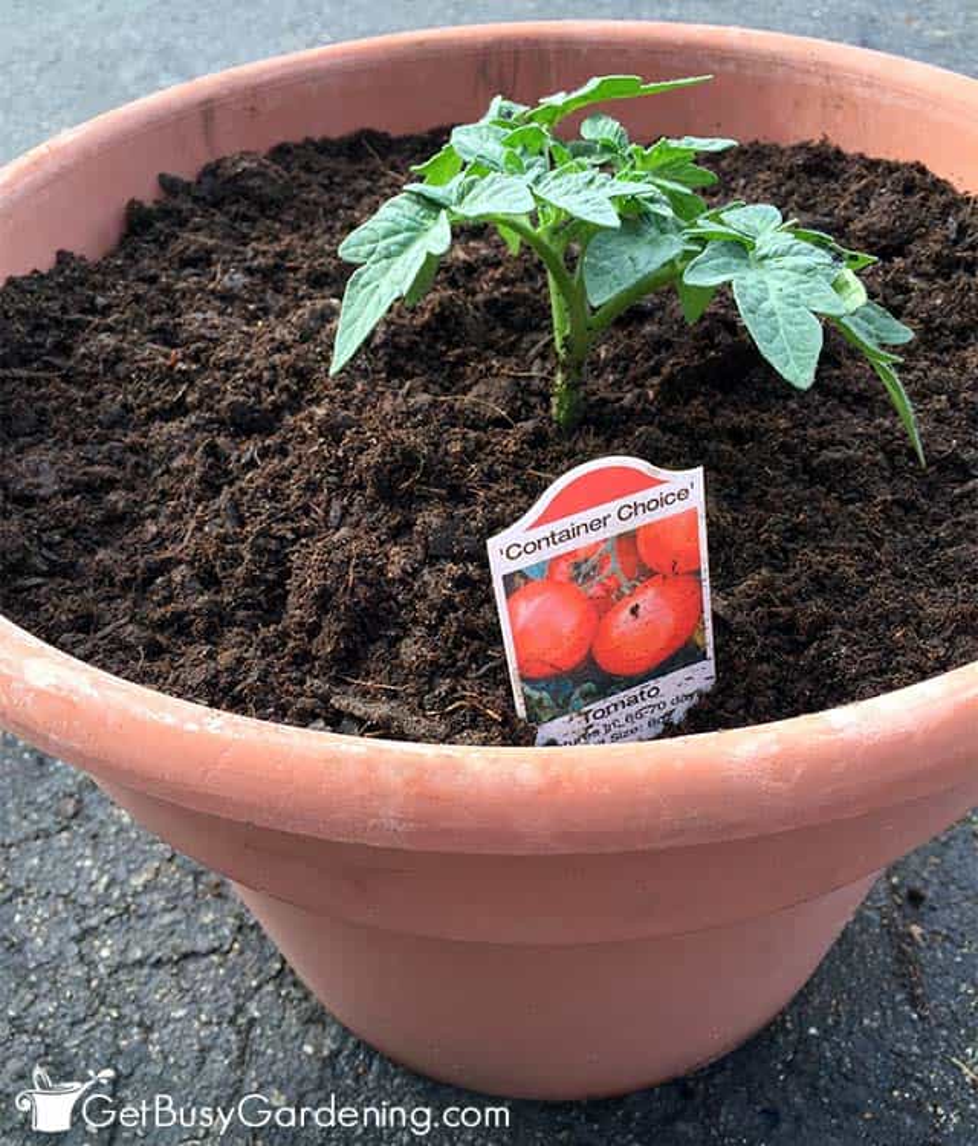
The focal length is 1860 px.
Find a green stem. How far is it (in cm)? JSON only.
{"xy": [563, 323], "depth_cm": 61.6}
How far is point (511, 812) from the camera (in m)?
0.46
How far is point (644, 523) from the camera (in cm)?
52.5
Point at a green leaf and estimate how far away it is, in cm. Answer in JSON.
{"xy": [602, 93], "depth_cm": 58.9}
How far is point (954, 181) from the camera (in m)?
0.72
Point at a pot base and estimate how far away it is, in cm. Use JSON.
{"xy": [557, 995], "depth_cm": 58.8}
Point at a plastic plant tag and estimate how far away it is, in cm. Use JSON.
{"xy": [607, 601], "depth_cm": 52.7}
